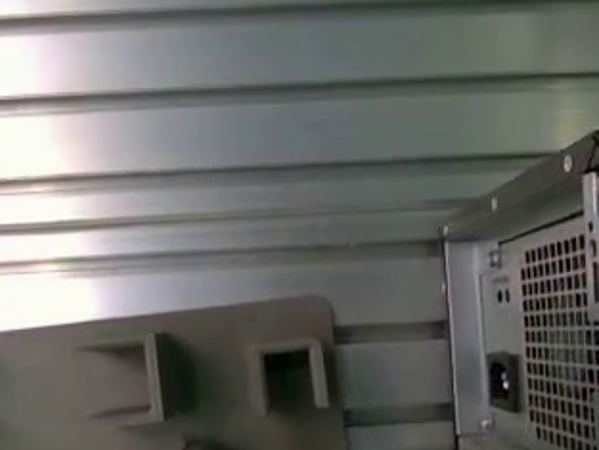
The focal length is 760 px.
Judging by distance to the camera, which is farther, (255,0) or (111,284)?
(255,0)

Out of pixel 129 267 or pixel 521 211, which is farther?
pixel 129 267

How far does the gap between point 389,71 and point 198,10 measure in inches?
3.85

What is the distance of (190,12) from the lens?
1.251 feet

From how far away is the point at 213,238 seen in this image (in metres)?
0.365

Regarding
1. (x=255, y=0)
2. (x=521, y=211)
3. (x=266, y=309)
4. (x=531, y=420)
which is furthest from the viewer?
(x=255, y=0)

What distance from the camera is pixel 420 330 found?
0.367 metres

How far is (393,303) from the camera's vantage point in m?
0.366

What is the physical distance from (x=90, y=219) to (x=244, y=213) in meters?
0.073

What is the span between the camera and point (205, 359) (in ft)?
1.151

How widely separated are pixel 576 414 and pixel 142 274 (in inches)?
8.02

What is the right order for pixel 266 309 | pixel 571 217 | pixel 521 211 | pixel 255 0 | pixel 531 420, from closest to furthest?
pixel 571 217
pixel 521 211
pixel 531 420
pixel 266 309
pixel 255 0

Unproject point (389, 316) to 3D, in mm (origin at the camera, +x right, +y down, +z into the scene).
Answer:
(43, 45, 365)

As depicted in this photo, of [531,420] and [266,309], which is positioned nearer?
[531,420]

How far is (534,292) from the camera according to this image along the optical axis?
291 millimetres

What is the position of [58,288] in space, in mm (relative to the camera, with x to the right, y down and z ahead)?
(-115, 30, 357)

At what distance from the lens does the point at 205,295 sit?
36.0 cm

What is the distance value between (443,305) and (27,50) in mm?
236

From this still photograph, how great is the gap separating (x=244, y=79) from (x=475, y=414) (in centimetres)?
19.4

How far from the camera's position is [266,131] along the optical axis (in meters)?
0.374

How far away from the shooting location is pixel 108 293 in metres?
0.358

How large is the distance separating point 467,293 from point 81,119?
0.202 meters

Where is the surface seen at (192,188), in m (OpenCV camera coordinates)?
(-0.052, -0.017, 0.368)
